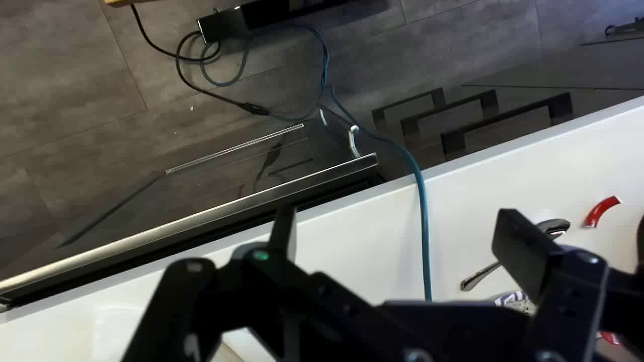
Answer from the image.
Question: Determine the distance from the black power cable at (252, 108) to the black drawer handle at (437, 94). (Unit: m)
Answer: 0.613

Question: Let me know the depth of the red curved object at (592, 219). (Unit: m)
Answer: 0.516

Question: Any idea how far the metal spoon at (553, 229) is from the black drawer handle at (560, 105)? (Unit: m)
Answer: 0.211

